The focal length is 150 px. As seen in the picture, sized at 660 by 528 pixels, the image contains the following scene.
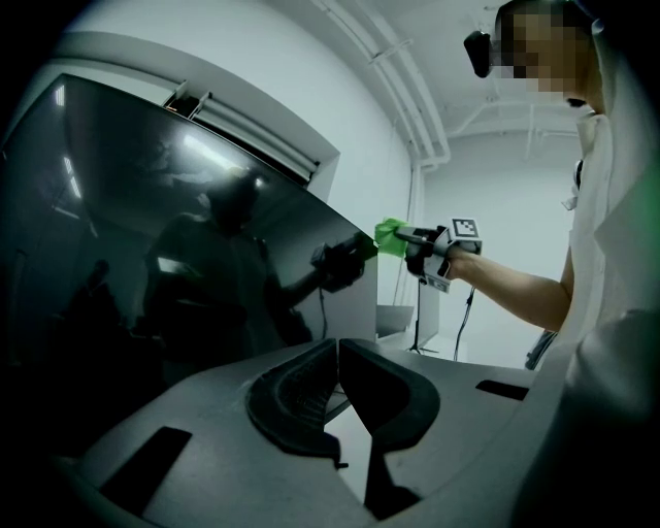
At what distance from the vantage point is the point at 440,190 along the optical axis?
1.620 m

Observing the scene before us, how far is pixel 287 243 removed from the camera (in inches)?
7.04

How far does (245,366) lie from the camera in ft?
0.210

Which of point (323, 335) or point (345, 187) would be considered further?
point (345, 187)

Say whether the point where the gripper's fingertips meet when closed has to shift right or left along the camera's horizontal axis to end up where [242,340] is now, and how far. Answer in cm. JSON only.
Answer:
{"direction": "left", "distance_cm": 9.7}

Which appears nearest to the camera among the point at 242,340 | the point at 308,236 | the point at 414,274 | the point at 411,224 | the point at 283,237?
the point at 242,340

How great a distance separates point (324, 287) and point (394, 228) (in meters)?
0.261

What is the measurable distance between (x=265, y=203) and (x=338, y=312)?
182 millimetres

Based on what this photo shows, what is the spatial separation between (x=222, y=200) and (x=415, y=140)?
2.123m

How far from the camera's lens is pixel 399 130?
1363mm

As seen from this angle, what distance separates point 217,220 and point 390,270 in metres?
1.345

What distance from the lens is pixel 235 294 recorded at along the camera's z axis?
0.430 ft

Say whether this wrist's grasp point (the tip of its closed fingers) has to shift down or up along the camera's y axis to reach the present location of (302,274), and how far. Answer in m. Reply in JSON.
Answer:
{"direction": "up", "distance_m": 0.038}

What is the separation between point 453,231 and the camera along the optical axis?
0.265m

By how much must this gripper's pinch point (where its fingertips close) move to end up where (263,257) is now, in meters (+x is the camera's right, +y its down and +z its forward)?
(-0.082, -0.059, 0.045)

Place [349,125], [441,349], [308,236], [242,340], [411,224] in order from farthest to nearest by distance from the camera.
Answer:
1. [411,224]
2. [441,349]
3. [349,125]
4. [308,236]
5. [242,340]

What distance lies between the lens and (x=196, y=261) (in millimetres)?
107

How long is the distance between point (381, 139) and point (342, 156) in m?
0.646

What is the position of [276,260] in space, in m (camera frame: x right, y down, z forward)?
(-0.064, -0.002, 0.167)

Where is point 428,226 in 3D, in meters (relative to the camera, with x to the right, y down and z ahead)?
(1.100, -0.424, 1.636)

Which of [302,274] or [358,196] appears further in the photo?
[358,196]

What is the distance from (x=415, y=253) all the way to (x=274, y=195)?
318 mm

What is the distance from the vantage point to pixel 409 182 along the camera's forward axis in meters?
1.584

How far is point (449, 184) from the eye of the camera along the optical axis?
1558 mm

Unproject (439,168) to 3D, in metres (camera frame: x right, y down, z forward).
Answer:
(1.417, -1.265, 1.669)

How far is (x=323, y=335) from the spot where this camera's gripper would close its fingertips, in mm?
109

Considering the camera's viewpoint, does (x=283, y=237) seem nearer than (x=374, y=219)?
Yes
